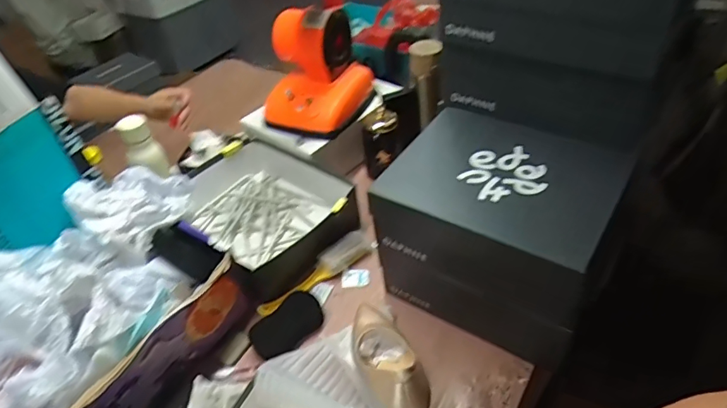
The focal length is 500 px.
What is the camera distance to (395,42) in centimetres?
110.6

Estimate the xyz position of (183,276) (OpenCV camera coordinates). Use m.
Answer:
(-0.272, 0.110, 0.760)

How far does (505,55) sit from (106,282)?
64.4cm

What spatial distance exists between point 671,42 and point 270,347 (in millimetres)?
740

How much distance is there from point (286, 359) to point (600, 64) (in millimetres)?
609

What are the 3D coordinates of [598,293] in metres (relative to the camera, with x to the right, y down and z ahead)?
(0.435, 0.166, 0.931)

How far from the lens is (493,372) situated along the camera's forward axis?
0.717m

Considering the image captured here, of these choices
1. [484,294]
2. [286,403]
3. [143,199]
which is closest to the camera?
[286,403]

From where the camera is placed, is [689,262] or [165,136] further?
[165,136]

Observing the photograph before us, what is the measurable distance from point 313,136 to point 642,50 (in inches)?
22.58

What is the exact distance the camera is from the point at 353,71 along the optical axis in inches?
40.96

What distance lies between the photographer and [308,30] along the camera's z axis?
933mm

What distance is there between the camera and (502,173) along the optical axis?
689 millimetres

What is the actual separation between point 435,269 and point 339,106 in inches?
17.34

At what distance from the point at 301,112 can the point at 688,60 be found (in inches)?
25.94

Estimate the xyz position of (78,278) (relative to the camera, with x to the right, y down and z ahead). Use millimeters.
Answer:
(-390, 101, 687)

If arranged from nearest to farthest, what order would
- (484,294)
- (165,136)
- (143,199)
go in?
(484,294), (143,199), (165,136)

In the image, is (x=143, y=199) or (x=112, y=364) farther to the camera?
(x=143, y=199)

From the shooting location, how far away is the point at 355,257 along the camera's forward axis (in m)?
0.903

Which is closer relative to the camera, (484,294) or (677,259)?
(484,294)

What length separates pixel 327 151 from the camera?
3.317 feet

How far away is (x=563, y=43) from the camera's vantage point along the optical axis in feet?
2.114

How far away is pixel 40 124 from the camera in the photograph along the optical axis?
733 millimetres
